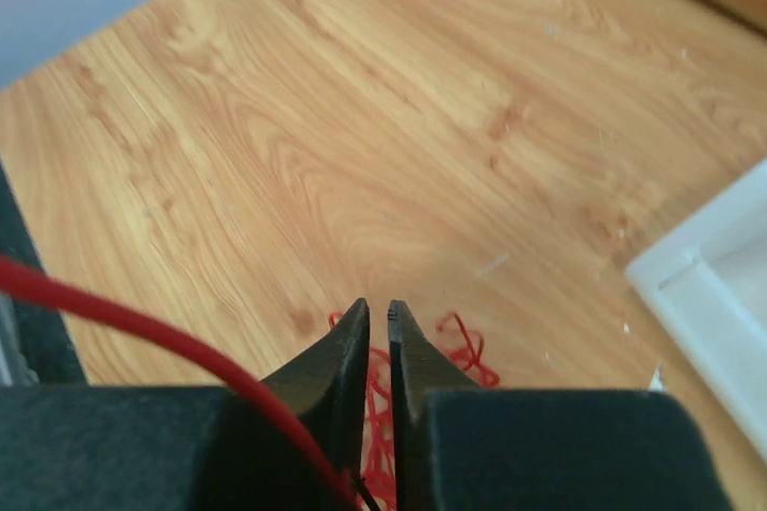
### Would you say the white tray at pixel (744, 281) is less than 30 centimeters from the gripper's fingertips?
yes

